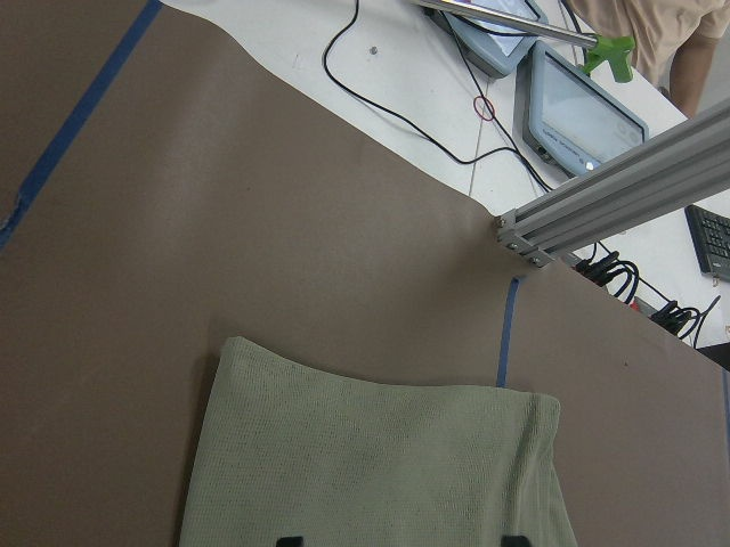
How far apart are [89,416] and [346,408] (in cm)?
17.0

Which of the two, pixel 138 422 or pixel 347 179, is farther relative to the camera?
pixel 347 179

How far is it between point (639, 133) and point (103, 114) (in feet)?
3.016

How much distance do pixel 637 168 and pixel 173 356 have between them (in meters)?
0.373

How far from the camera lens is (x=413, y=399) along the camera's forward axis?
427 mm

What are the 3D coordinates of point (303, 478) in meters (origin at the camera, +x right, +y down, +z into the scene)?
(-0.042, 0.136, 0.359)

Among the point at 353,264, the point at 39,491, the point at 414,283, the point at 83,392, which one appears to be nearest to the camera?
the point at 39,491

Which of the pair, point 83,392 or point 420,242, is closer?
point 83,392

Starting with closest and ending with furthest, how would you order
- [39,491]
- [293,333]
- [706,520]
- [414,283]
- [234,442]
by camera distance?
[39,491], [234,442], [293,333], [414,283], [706,520]

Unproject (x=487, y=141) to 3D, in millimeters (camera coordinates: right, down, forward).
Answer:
(176, -195, 767)

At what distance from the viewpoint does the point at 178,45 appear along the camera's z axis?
1.347 ft

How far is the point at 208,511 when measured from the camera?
32.0 centimetres

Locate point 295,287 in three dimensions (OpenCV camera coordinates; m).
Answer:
(-0.053, 0.008, 0.401)

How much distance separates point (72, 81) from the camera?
35.7cm

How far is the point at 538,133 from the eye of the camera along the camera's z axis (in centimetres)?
79.2

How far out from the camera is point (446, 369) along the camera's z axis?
17.93 inches

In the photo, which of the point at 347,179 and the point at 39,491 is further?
the point at 347,179

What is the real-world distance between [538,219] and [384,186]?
0.148 metres

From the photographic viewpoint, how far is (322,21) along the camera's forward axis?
659 millimetres

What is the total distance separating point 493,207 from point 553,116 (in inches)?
8.74

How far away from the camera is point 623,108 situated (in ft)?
3.136

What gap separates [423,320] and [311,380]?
0.123 meters

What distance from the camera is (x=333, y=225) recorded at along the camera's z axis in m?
0.439
